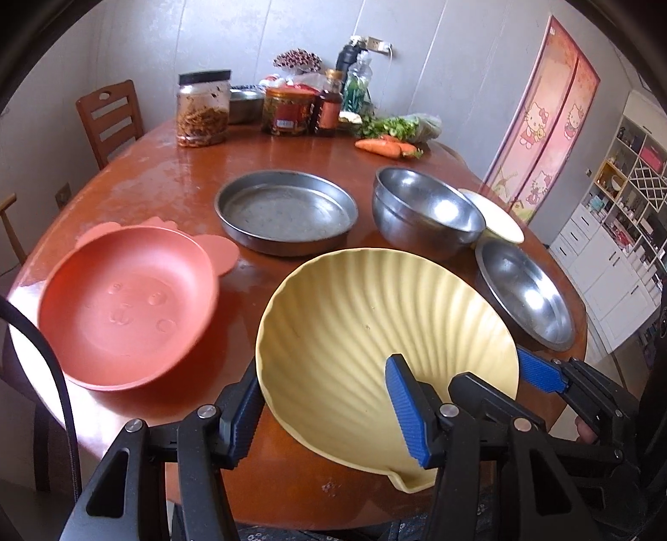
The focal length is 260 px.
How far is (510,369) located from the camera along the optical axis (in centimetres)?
12.4

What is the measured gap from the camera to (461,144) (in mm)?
1361

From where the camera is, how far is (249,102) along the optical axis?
0.460 meters

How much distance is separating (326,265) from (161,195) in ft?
0.786

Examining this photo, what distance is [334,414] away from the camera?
0.114 meters

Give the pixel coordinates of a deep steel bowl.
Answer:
(427, 212)

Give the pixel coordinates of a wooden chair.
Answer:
(107,119)

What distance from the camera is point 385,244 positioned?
0.870 feet

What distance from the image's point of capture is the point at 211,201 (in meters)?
0.259

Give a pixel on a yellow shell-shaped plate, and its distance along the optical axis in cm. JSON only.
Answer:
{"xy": [367, 331], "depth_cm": 15.2}

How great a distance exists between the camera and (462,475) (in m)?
0.045

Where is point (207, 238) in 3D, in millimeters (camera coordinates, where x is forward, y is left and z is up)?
(175, 92, 25)

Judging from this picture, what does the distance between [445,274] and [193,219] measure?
232 millimetres

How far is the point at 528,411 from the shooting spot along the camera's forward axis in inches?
3.05

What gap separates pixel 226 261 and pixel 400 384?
13.1cm

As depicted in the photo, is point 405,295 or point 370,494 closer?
point 370,494

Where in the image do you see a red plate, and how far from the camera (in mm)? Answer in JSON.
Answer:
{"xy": [129, 310], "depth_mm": 141}

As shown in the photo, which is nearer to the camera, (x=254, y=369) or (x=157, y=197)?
(x=254, y=369)

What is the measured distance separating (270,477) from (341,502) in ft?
0.132

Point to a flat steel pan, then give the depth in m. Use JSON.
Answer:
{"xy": [286, 210], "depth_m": 0.266}

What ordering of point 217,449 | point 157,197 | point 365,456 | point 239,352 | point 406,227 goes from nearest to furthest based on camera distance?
point 217,449 < point 365,456 < point 239,352 < point 406,227 < point 157,197

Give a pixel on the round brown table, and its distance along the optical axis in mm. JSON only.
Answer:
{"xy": [171, 174], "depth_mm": 292}

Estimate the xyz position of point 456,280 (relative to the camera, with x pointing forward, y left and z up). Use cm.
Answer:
(16.8, -8.6, -0.5)
